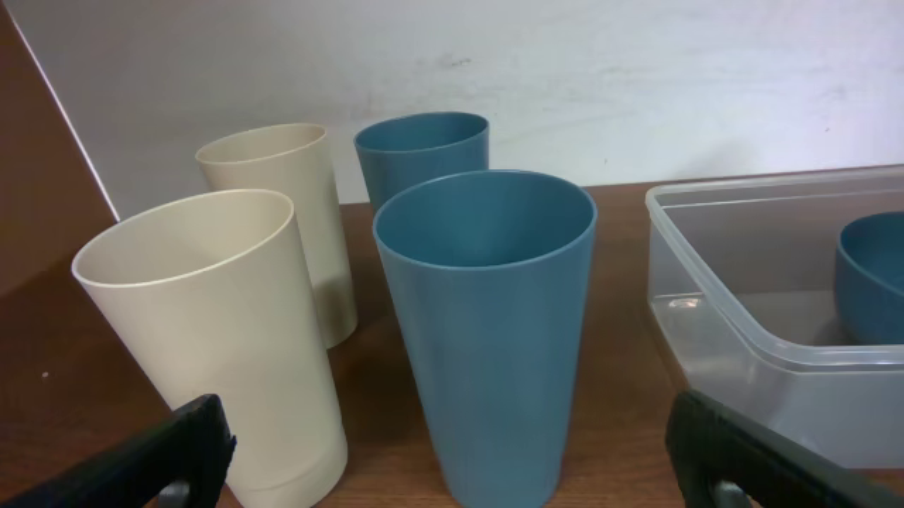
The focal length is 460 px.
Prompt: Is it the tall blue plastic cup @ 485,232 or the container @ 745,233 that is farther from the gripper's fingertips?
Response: the container

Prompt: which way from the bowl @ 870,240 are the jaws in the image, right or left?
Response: left

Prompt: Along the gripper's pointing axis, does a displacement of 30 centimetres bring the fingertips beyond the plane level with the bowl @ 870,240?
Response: yes

